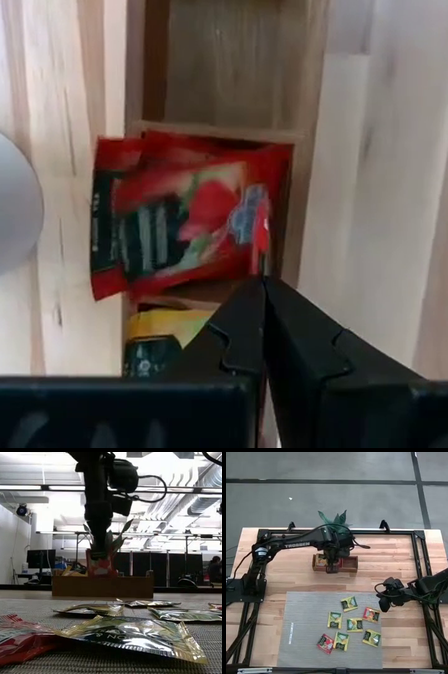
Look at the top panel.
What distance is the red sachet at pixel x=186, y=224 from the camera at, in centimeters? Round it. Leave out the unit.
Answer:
16
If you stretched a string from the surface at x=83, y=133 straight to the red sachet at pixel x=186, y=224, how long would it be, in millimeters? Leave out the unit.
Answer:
96
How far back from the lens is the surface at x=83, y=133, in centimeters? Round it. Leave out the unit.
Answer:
22
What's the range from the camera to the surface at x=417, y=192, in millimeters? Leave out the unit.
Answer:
203
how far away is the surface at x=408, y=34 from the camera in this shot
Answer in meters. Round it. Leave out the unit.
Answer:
0.19
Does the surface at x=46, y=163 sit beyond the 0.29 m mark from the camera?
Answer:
no
